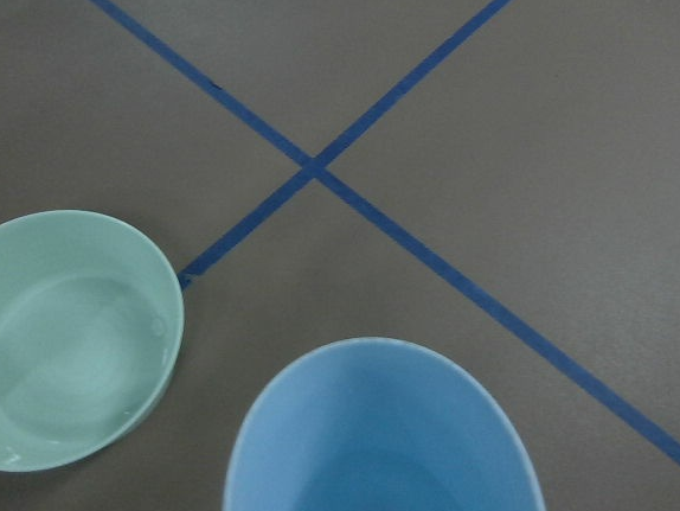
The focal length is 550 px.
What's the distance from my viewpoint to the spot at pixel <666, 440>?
11.2 inches
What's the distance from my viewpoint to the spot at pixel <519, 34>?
16.0 inches
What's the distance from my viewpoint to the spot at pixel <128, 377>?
10.7 inches
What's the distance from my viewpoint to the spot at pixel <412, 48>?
15.4 inches
